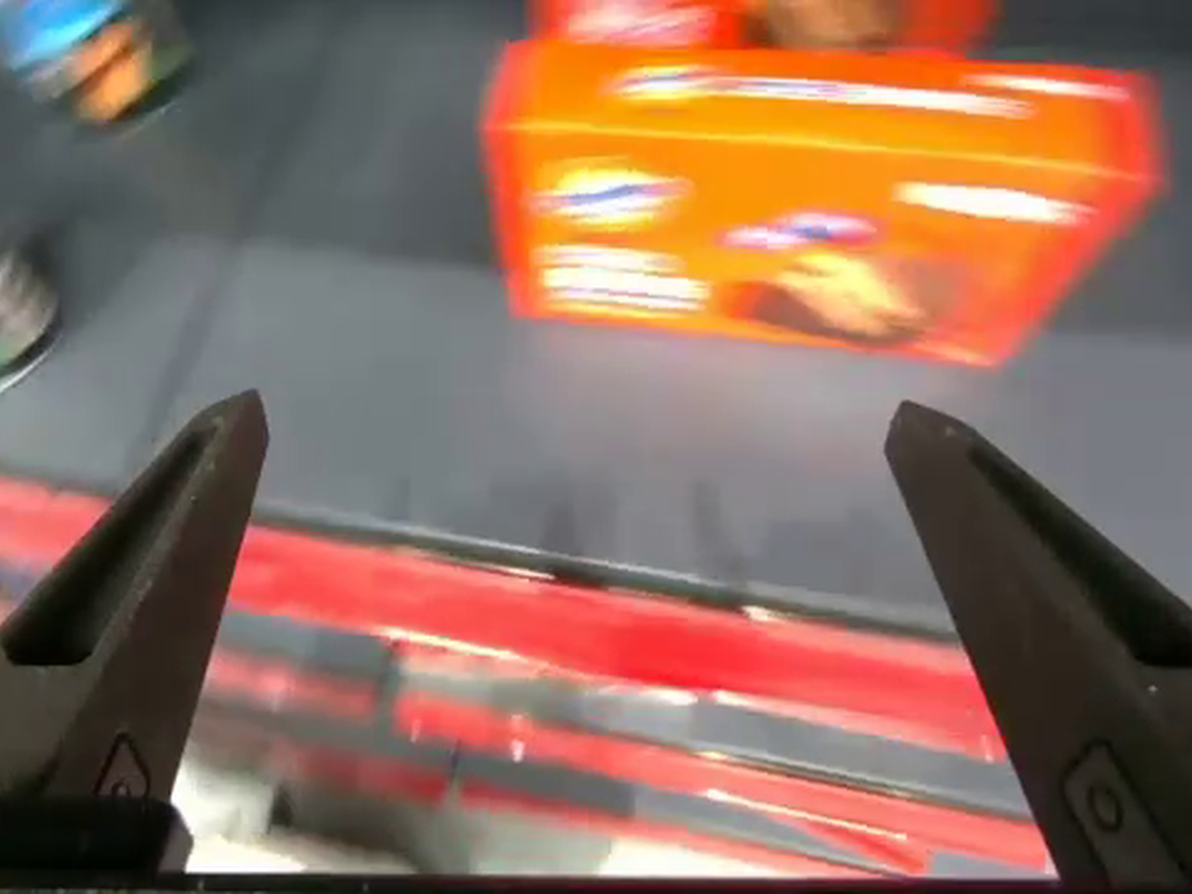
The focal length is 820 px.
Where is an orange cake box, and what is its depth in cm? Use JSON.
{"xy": [845, 199], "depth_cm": 24.6}
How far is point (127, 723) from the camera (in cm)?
8.0
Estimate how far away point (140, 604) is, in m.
0.083
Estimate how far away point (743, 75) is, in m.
0.245
